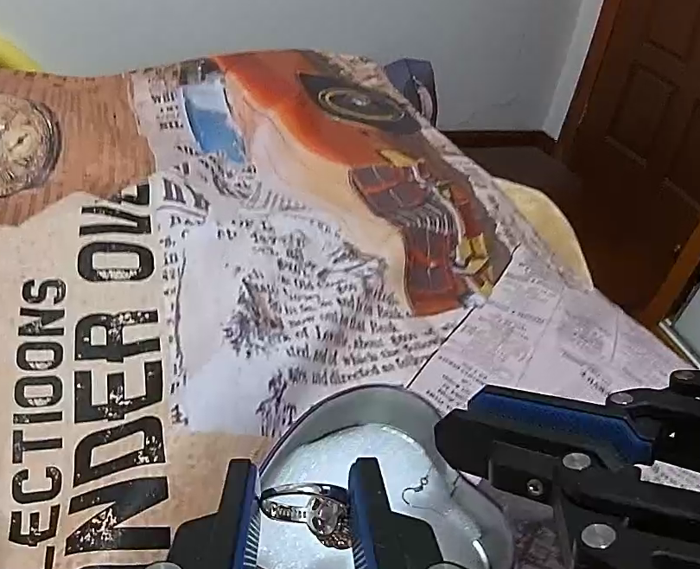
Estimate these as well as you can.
1. Which one's further back, the hook earring or the spot at pixel [122, 224]?
spot at pixel [122, 224]
2. I want to know how far the spot at pixel [391, 344] is from the camera. Measure in centimetres. Number only.
28.5
3. Give a pixel on a collage-print blanket, and its distance along the optical axis in centimetres.
[28, 338], 21.4 cm
